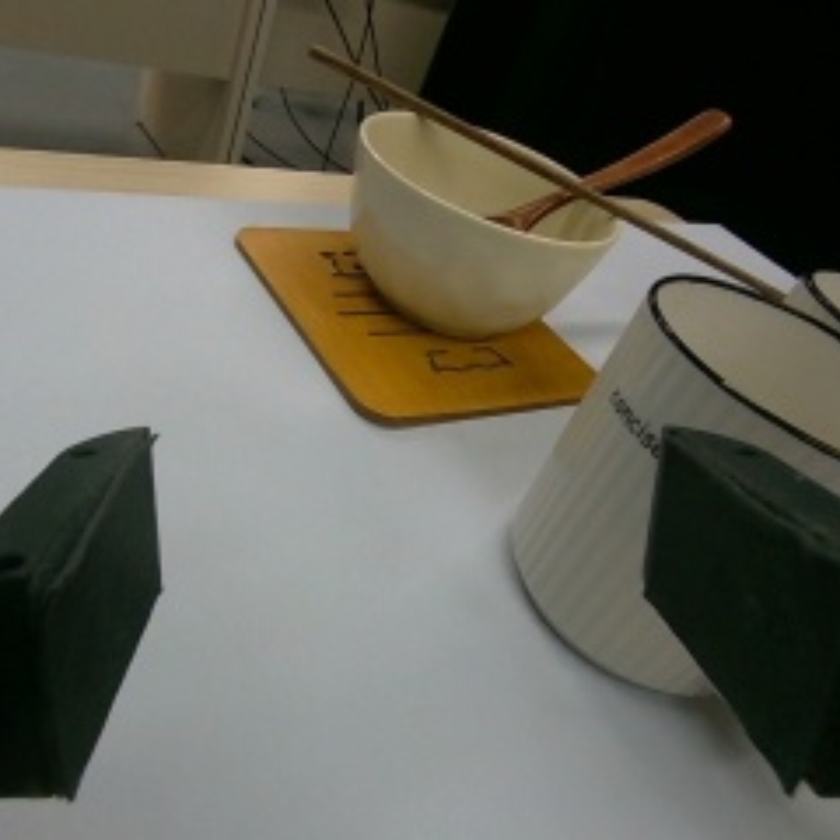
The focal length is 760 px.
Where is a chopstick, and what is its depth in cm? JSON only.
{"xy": [568, 183], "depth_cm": 33.4}
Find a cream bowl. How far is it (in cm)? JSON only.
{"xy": [474, 278], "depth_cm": 30.0}
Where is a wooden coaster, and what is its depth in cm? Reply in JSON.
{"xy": [411, 376], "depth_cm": 30.7}
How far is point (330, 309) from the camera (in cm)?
32.8
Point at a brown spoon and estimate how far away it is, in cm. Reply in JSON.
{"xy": [705, 127], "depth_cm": 35.8}
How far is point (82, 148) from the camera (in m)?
1.90
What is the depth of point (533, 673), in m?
0.21
